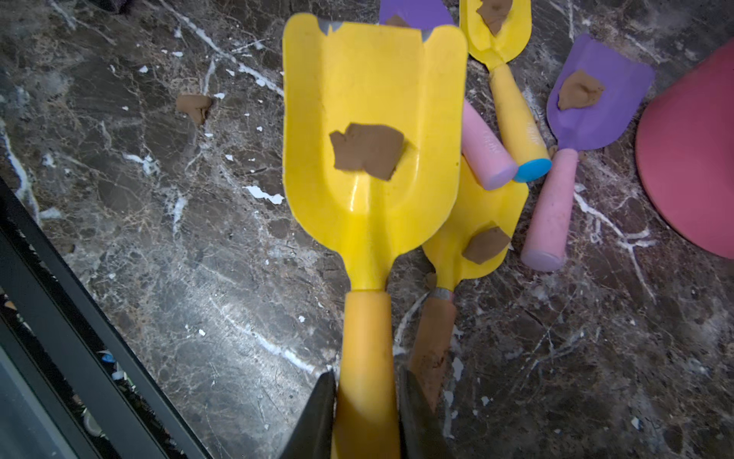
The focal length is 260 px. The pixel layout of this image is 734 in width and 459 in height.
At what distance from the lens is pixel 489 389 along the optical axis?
0.629 feet

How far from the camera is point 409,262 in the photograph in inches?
8.09

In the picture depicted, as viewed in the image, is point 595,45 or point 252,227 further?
point 595,45

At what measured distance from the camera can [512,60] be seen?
245 millimetres

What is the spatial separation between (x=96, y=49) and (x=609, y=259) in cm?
46.9

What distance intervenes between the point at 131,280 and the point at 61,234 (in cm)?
6.5

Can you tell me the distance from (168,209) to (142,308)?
7.1 cm

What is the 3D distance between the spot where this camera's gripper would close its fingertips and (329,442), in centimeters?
2.3

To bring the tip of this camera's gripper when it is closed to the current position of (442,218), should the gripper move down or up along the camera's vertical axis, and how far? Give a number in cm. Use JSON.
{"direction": "up", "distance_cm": 5.7}

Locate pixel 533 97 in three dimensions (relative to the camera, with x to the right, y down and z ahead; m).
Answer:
(0.158, -0.120, 0.240)

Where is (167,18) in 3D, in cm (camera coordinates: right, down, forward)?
(-17.6, -18.3, 23.2)

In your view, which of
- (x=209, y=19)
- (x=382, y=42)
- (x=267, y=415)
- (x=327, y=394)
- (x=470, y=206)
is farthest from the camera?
(x=209, y=19)

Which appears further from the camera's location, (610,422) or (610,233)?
(610,233)

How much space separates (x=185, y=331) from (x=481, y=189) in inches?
9.62

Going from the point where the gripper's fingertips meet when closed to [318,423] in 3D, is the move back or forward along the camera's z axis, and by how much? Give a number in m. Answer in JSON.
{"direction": "back", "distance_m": 0.027}

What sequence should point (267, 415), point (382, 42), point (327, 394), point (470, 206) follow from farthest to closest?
point (470, 206) → point (267, 415) → point (382, 42) → point (327, 394)

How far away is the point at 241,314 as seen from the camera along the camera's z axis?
190 mm

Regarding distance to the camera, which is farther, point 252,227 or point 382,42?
point 252,227

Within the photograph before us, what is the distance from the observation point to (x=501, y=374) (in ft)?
0.637

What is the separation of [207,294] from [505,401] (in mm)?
233

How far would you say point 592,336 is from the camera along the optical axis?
0.667 feet

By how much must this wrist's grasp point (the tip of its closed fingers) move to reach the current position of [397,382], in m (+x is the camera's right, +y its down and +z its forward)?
(0.024, 0.048, 0.090)

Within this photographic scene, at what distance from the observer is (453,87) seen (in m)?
0.103

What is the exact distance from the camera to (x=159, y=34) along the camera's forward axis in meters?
0.228

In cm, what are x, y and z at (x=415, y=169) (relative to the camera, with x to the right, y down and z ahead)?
(2.2, -2.6, 10.6)

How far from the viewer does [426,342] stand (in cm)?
16.6

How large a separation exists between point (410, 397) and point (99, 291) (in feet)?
0.771
